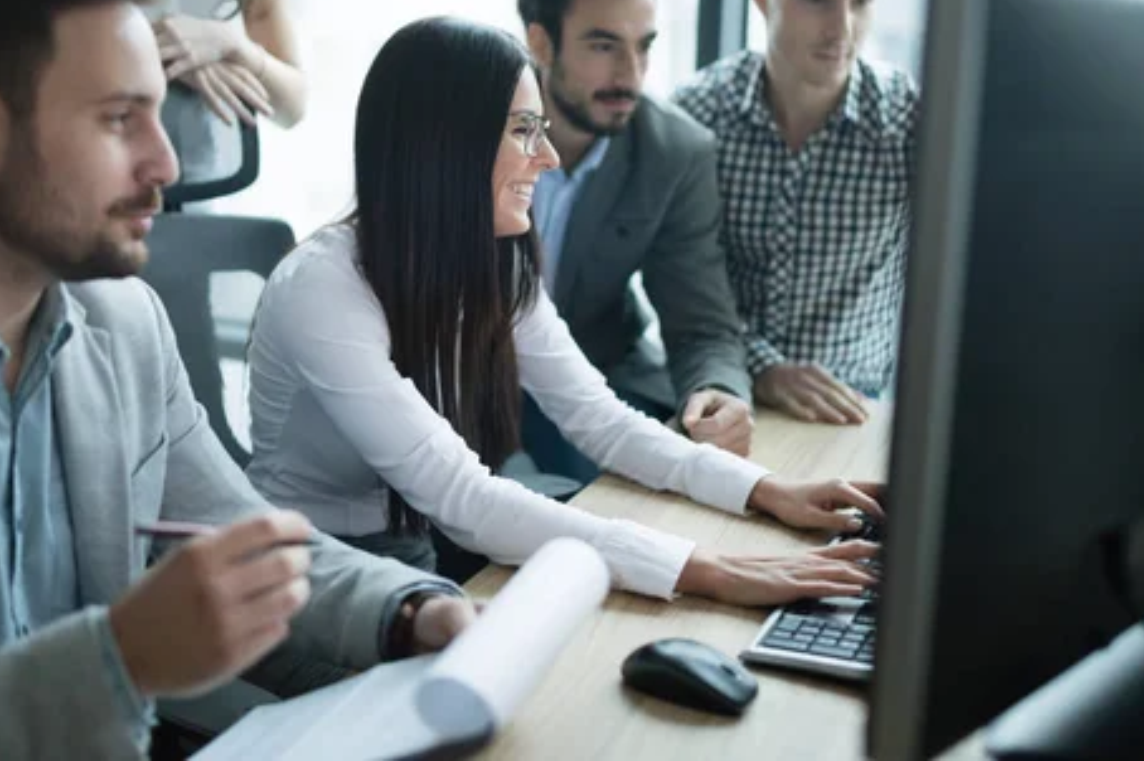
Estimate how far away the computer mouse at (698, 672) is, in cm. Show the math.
Endpoints: (627, 656), (758, 693)
Physical size ≈ 10.3 cm
Apparent size = √((758 - 627)² + (693 - 656)²) = 136 px
Focal length ≈ 1350 px
Depth = focal length · physical size / apparent size = 1350 · 10.3 / 136 = 102.2 cm
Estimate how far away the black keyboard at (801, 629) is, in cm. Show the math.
Endpoints: (740, 654), (874, 654)
Physical size ≈ 11.1 cm
Apparent size = 874 - 740 = 134 px
Depth = focal length · physical size / apparent size = 1350 · 11.1 / 134 = 111.8 cm
